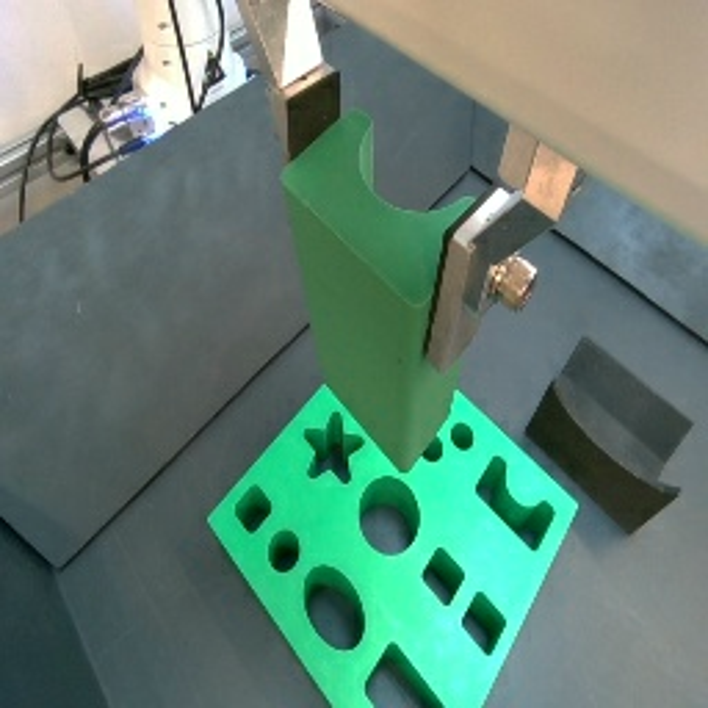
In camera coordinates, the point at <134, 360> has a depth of 0.397 m.
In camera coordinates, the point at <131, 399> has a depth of 0.403 m.
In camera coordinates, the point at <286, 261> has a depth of 0.500 m.
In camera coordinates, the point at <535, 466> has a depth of 0.396 m.
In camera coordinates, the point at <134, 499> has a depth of 0.430 m.
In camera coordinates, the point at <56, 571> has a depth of 0.398 m.
